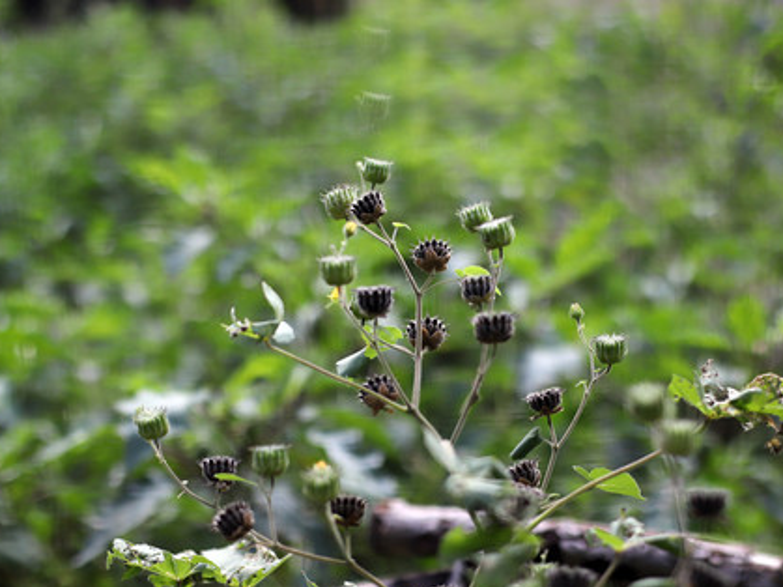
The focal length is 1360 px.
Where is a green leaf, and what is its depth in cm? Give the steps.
Position in the image: (613, 483)
Edge pixels: (574, 468), (643, 496)
Span in pixels = sqrt((643 - 574)^2 + (496 - 468)^2) = 74 px
True span ≈ 4.1 cm
Distance from the camera = focal length * true span / span in pixels = 1360 * 4.1 / 74 = 75.4 cm
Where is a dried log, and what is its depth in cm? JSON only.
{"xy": [664, 561], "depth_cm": 97.7}
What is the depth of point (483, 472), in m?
0.660
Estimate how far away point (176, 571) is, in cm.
74.2
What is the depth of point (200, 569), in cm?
72.6
